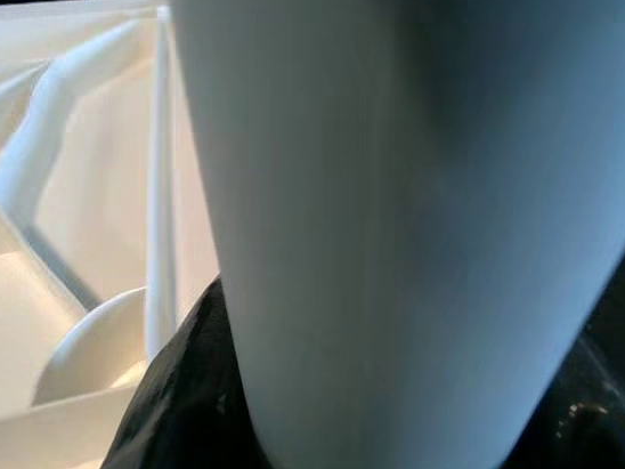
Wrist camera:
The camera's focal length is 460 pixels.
Prompt: In this picture, how far from the camera is the spot at 525,187? I need it in inches.
Response: 1.8 inches.

Prompt: From the camera, how far is the spot at 517,431? I need it in inches.
Response: 2.3 inches.

Prompt: Need the farther of the spot at 447,19 and the spot at 216,369 from the camera.
Response: The spot at 216,369.

Prompt: What's the depth of the spot at 488,121 in this frame? I need it in inches.
Response: 1.7 inches.

Prompt: Estimate how far from the lens the spot at 414,293 is. I need it in inches.
Response: 2.0 inches.

Prompt: What's the depth to the spot at 624,411? I need it in inches.
Response: 2.2 inches.

